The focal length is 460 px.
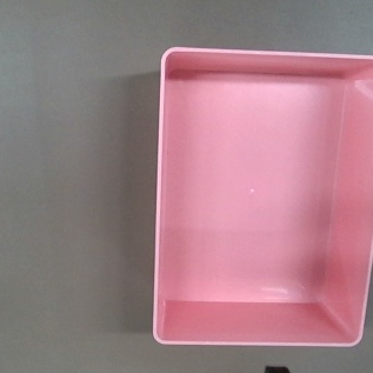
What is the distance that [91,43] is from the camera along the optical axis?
545mm

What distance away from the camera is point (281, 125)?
1.893 ft

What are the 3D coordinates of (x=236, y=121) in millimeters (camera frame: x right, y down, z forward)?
(62, -79, 572)

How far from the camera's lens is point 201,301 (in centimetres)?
60.6

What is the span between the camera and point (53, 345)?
60.0cm

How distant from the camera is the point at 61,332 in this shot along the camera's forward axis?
23.55 inches

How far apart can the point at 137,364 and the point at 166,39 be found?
427 millimetres

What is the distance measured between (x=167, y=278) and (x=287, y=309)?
16.2 cm

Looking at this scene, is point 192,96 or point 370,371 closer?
point 192,96

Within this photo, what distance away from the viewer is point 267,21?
557 mm

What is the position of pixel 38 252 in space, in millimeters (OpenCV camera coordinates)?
(-193, 86, 579)

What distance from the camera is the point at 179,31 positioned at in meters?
0.55

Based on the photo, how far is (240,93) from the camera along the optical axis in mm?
567

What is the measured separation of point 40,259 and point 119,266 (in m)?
0.10

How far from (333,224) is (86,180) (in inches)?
12.67

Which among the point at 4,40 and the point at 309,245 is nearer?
the point at 4,40

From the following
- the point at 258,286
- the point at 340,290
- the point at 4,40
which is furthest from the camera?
the point at 258,286
